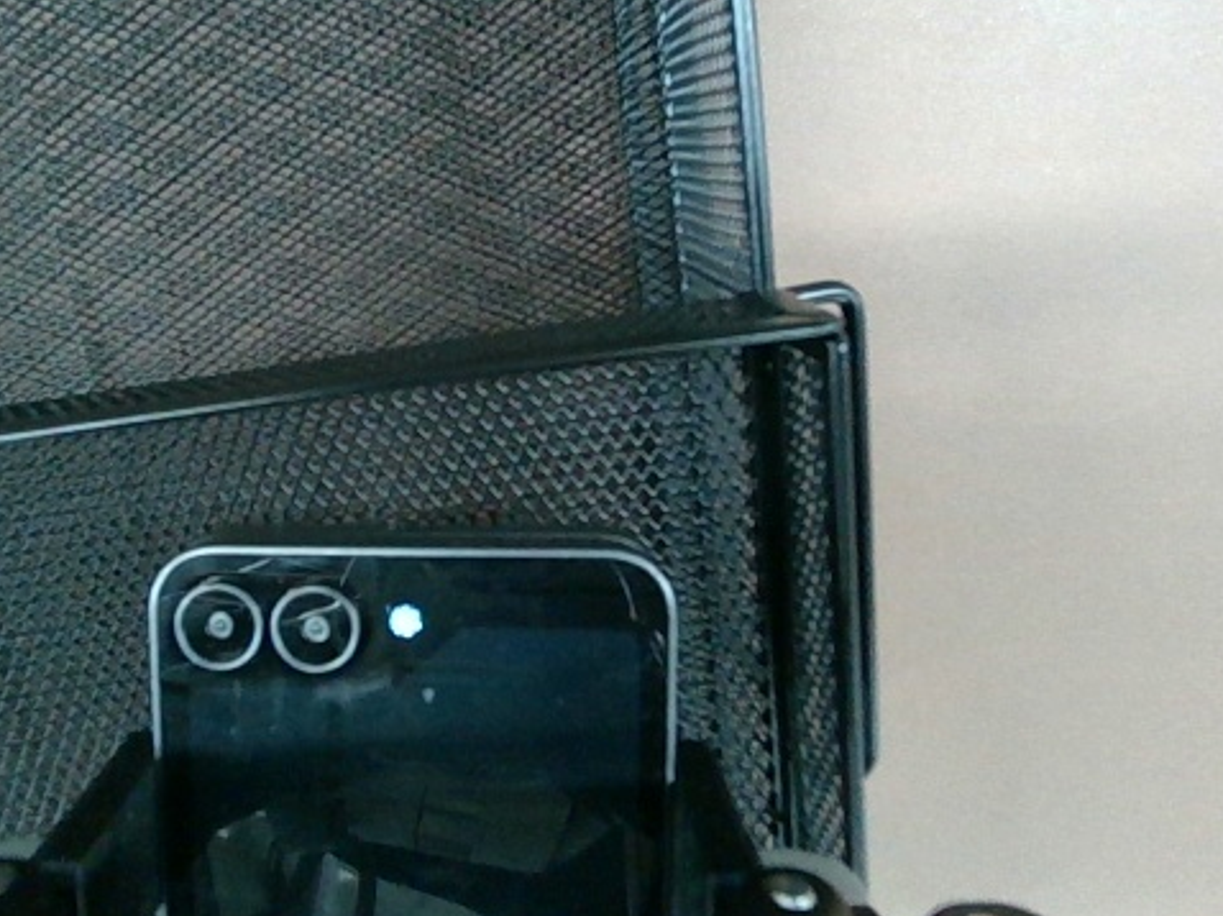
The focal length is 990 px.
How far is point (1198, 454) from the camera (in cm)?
30.2
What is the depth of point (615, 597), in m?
0.137
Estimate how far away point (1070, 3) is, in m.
0.267
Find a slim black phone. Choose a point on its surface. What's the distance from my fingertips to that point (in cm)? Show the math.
Where the fingertips would meet: pixel (427, 776), depth ≈ 16.4 cm
Slim black phone: pixel (415, 738), depth ≈ 13.9 cm
Forward = object depth − fingertip depth = 13.9 − 16.4 = -2.5 cm
Right of the fingertips ≈ 0.0 cm
Down from the fingertips ≈ -1.4 cm
Distance = √(forward² + right² + down²) = √((-2.5)² + 0.0² + (-1.4)²) = 2.9 cm
